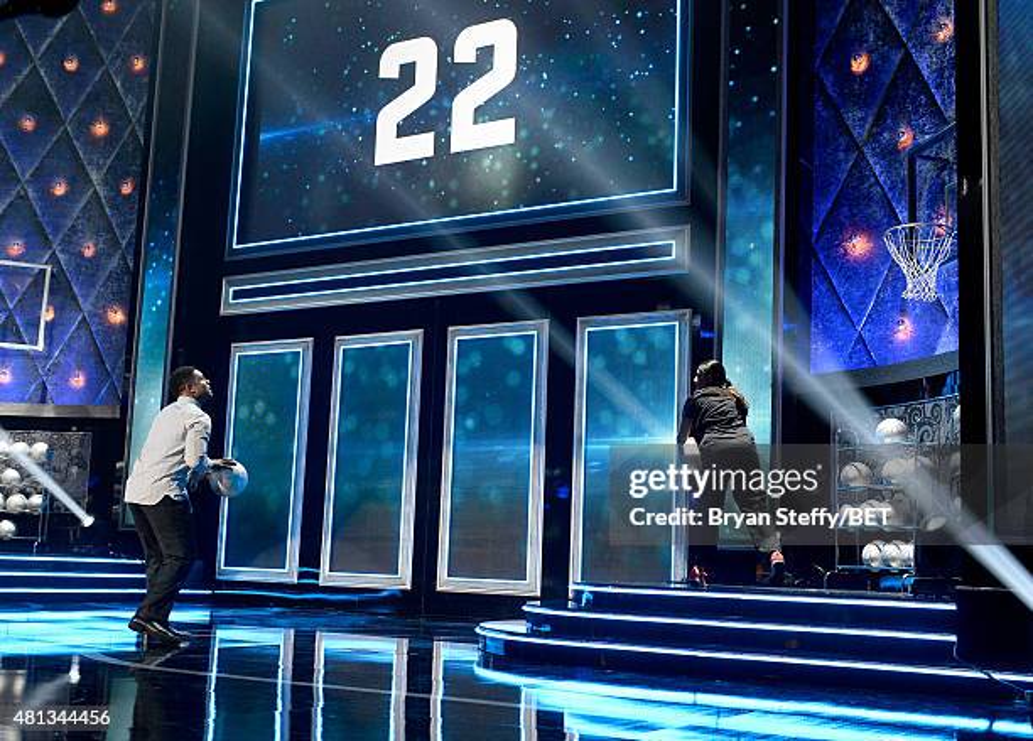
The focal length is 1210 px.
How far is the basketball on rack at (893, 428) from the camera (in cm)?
702.0
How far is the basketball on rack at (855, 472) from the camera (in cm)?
720.3
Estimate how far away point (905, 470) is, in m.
6.848
